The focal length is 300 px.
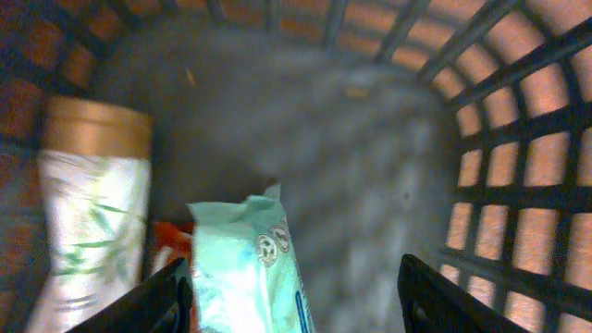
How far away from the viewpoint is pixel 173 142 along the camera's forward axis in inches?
7.51

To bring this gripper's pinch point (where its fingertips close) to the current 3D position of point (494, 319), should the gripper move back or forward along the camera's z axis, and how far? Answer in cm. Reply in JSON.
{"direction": "back", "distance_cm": 3.7}

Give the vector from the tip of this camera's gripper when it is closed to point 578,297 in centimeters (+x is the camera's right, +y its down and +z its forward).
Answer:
(9.8, 1.1, 0.7)

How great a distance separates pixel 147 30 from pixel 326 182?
0.151 meters

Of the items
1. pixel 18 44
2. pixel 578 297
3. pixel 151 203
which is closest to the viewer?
pixel 578 297

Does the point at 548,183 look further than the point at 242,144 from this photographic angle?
No

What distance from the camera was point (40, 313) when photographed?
0.153 metres

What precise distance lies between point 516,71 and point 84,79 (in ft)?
0.753

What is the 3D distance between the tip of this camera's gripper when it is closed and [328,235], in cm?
9.9

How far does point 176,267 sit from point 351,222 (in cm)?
12.8

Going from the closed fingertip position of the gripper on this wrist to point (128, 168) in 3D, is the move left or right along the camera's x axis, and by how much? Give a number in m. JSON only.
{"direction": "left", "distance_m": 0.087}

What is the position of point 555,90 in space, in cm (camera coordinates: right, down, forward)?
(10.7, -3.2, 12.3)

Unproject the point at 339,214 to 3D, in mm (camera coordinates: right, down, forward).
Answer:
(28, 30, 193)

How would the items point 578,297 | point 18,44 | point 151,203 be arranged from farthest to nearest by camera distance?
1. point 151,203
2. point 18,44
3. point 578,297

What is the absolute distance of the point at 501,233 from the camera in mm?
139

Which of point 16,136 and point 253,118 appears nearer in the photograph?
point 16,136

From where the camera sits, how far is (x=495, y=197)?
0.148 metres

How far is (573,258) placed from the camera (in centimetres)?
10.6

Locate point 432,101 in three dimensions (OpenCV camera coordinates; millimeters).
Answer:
(88, -43, 194)

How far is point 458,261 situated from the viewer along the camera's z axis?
0.162 metres

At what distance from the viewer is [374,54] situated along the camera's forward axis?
0.188 m

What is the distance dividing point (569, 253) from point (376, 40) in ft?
0.445

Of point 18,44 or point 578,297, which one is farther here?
point 18,44

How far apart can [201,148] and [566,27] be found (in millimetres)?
186

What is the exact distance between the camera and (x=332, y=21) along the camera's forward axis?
0.169m

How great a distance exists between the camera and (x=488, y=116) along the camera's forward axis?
160 mm
